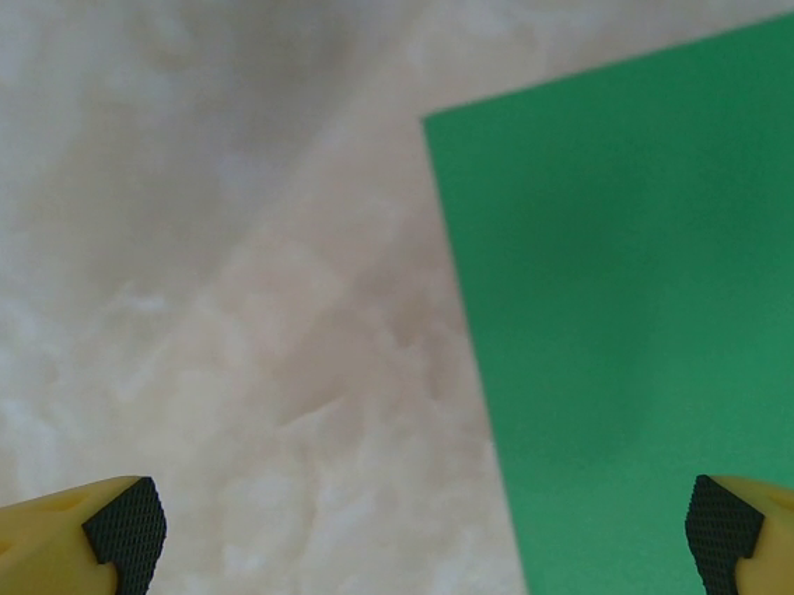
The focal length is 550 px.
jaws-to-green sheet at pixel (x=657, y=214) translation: 56 mm to the right, 32 mm up, 59 mm forward
